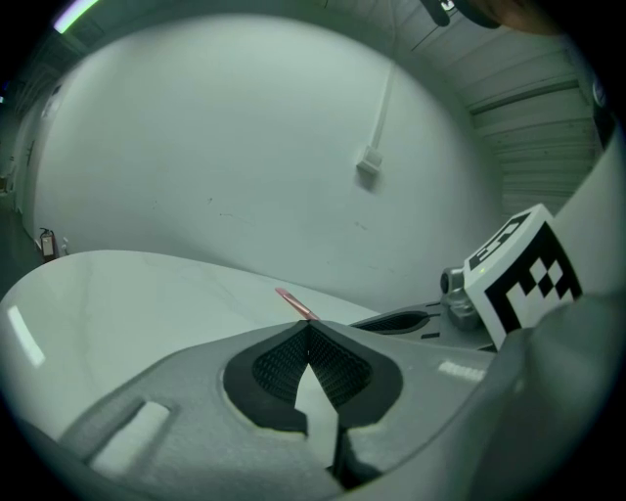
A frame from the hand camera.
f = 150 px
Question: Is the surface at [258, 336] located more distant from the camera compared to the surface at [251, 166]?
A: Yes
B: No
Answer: B

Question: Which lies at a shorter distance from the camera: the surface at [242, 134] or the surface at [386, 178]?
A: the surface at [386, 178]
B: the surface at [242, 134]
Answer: B

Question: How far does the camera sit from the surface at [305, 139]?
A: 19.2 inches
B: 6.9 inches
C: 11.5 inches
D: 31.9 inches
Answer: A

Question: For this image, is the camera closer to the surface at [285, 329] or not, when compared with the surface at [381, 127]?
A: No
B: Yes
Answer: B

